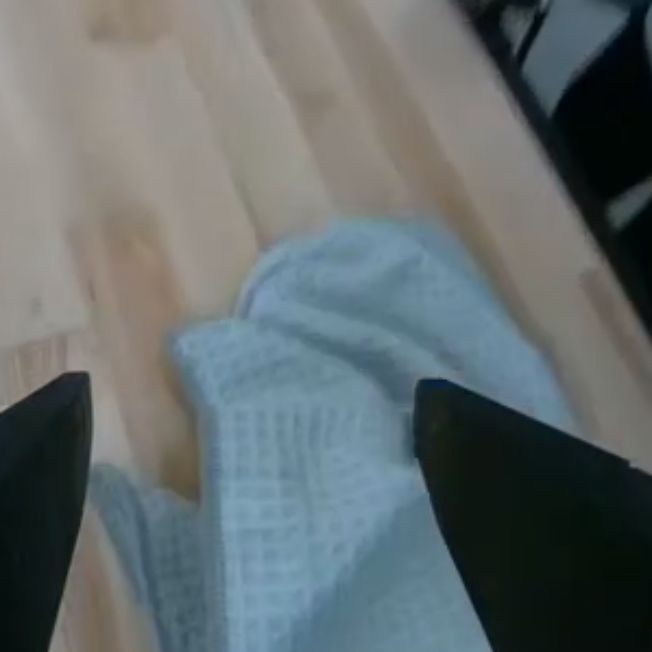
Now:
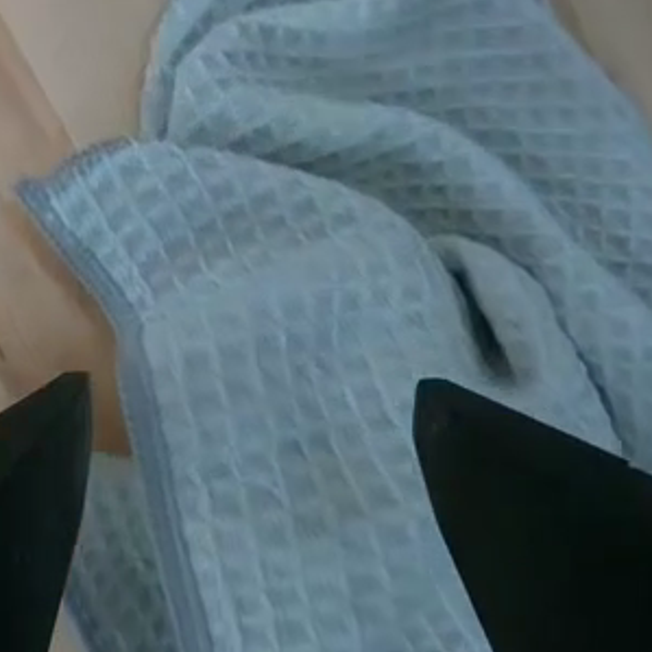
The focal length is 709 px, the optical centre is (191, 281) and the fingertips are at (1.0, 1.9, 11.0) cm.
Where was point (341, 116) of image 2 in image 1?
[345, 324]
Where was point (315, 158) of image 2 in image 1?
[327, 343]
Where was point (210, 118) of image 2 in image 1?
[271, 314]
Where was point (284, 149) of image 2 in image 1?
[310, 335]
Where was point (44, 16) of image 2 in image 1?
[191, 254]
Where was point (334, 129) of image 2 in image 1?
[341, 330]
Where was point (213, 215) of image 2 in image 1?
[265, 361]
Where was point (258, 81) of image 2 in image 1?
[301, 300]
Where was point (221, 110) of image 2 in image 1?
[278, 311]
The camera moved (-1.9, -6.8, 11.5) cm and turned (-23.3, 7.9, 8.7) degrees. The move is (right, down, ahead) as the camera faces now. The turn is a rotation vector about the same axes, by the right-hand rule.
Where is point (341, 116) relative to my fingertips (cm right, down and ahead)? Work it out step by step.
Same point in image 1: (345, 324)
Lens distortion: small
With the camera's turn undone = (345, 324) rotated by (23.3, -7.9, -8.7) degrees = (233, 10)
Shift in x = 233 - 341 = -108 px
Pixels from centre = 233 - 191 = 42 px
Depth = (focal length * move right - pixels from centre * move ahead) / shift = (709 * (-1.9) - 42 * 11.5) / (-108) = (-1347.1 - 483) / (-108) = -1830.1 / (-108) = 16.9 cm
Right of the camera = (x - centre x) * depth / focal length = (341 - 191) * 16.9 / 709 = 3.6 cm
Down from the camera = (y - centre y) * depth / focal length = (116 - 281) * 16.9 / 709 = -3.9 cm
Offset = (right, down, depth) - fingertips = (3.6, -3.9, 16.9) - (1.0, 1.9, 11.0) = (2.6, -5.8, 5.9) cm
If I closed now, would that point be between the fingertips? no
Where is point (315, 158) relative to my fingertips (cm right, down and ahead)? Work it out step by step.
Same point in image 1: (327, 343)
Lens distortion: small
With the camera's turn undone = (327, 343) rotated by (23.3, -7.9, -8.7) degrees = (217, 34)
Shift in y = 34 - 158 = -124 px
Pixels from centre = 34 - 281 = -247 px
Depth = (focal length * move down - pixels from centre * move ahead) / shift = (709 * (-6.8) - (-247) * 11.5) / (-124) = (-4821.2 - (-2840.5)) / (-124) = -1980.7 / (-124) = 16.0 cm
Right of the camera = (x - centre x) * depth / focal length = (315 - 191) * 16.0 / 709 = 2.8 cm
Down from the camera = (y - centre y) * depth / focal length = (158 - 281) * 16.0 / 709 = -2.8 cm
Offset = (right, down, depth) - fingertips = (2.8, -2.8, 16.0) - (1.0, 1.9, 11.0) = (1.8, -4.7, 5.0) cm
If I closed now, would that point be between the fingertips? no
